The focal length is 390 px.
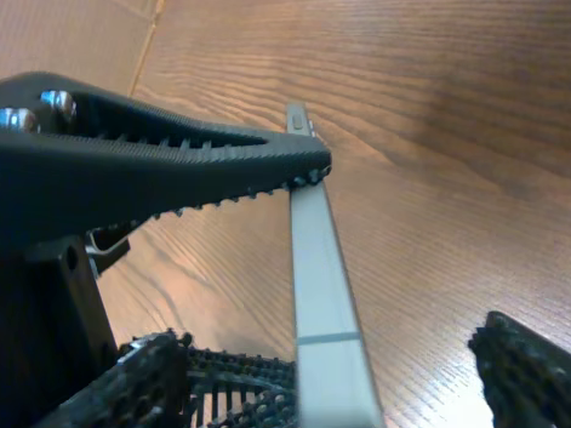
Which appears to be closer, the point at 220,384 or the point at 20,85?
the point at 20,85

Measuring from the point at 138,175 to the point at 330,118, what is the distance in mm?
298

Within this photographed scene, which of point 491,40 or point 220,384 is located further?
point 491,40

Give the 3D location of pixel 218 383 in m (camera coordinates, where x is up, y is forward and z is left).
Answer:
(-0.058, 0.136, 0.022)

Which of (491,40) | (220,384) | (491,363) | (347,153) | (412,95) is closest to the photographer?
(491,363)

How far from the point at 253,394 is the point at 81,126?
3.86 inches

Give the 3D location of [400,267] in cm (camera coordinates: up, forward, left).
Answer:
(-3.8, 27.2, -8.2)

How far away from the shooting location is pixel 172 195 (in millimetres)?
76

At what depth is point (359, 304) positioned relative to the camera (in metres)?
0.291

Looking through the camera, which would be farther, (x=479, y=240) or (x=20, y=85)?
(x=479, y=240)

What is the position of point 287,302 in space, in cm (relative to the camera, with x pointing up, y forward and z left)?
(-7.8, 34.6, -0.3)

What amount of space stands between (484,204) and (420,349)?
0.337 feet

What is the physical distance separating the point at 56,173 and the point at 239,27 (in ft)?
1.619

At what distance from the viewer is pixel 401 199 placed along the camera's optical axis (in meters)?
0.282

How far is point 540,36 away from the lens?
0.231 metres

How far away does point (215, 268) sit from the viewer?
0.434 meters

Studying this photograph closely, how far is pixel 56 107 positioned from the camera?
0.088m

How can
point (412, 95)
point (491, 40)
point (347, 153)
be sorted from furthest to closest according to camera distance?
point (347, 153) → point (412, 95) → point (491, 40)

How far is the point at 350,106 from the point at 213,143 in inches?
10.32

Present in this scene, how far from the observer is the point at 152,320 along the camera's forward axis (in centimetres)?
51.3

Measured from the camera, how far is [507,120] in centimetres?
23.6

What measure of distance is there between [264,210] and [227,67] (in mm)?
218

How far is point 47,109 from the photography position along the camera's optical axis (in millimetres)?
84
